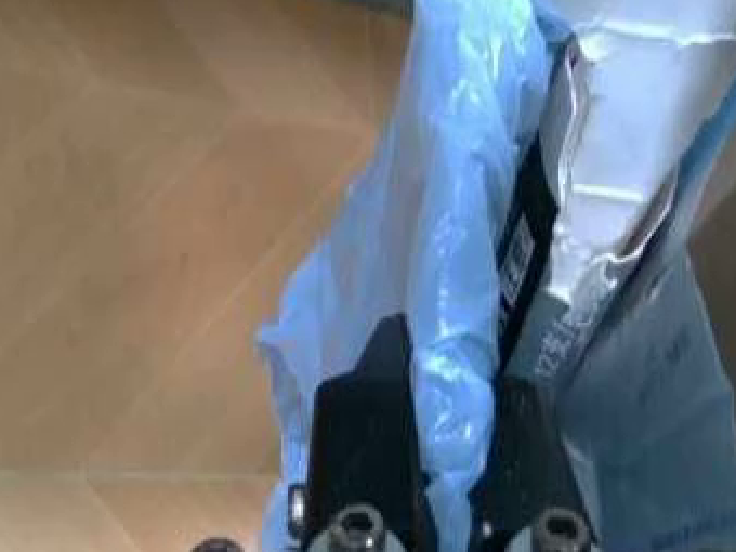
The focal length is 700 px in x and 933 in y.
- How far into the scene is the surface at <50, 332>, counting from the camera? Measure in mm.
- It's about 864 mm away.
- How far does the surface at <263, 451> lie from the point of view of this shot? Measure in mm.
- 932 mm.
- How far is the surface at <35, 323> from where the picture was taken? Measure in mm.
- I'd say 861 mm.
